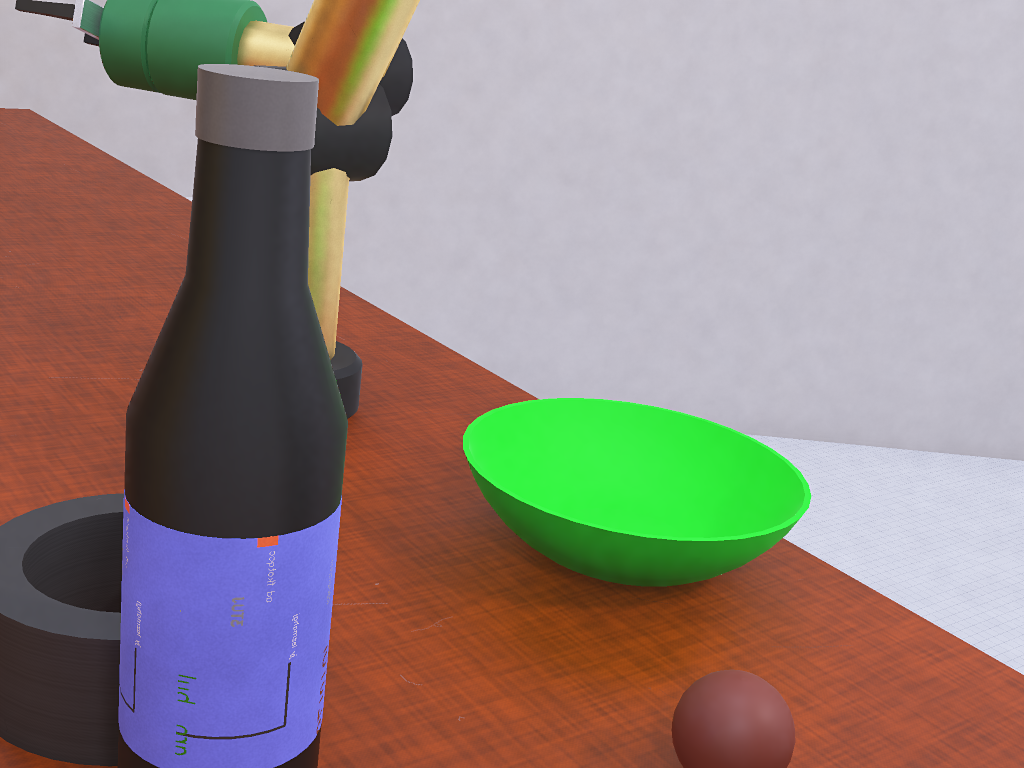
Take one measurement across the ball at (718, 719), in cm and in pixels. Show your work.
Physical span: about 4.0 cm
Edge pixels: (673, 719), (792, 719)
Apparent span = 792 - 673 = 119 px
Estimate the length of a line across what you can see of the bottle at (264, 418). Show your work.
Physical span: about 5.8 cm
Edge pixels: (126, 414), (347, 421)
Apparent span = sqrt((347 - 126)^2 + (421 - 414)^2) = 221 px
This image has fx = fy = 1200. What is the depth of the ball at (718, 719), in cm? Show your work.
Distance from the camera = focal length * physical span / apparent span = 1200 * 4.0 / 119 = 40.3 cm
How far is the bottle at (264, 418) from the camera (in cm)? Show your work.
Distance from the camera = focal length * physical span / apparent span = 1200 * 5.8 / 221 = 31.5 cm
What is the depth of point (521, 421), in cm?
63.7
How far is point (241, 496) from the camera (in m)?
0.310
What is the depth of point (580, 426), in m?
0.656
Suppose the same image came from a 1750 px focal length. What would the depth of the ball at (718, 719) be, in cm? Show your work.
Distance from the camera = focal length * physical span / apparent span = 1750 * 4.0 / 119 = 58.8 cm
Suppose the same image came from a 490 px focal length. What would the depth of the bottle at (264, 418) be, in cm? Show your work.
Distance from the camera = focal length * physical span / apparent span = 490 * 5.8 / 221 = 12.9 cm
